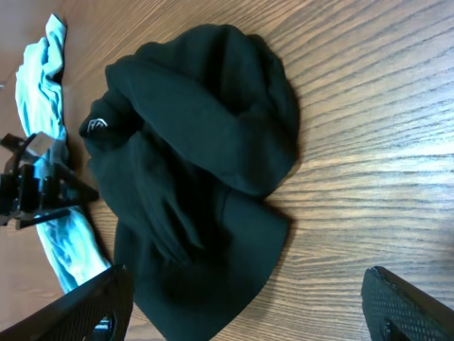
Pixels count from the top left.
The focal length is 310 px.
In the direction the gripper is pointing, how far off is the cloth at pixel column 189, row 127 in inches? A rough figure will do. 5 inches
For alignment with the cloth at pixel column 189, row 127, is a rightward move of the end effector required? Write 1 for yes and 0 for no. 0
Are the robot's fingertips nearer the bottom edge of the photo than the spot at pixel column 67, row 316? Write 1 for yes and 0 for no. 0
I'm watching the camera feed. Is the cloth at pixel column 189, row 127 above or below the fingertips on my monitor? above
